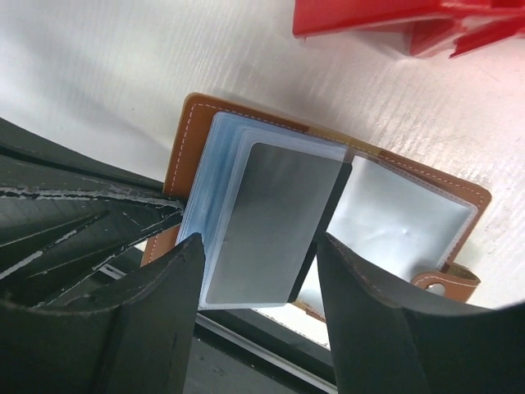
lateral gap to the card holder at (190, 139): 3 cm left
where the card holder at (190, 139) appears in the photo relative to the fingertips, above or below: above
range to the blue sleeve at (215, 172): 14 cm
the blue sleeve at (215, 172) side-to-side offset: 2 cm left
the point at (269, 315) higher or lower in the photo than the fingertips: lower
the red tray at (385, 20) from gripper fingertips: 10 cm
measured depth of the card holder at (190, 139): 15 cm
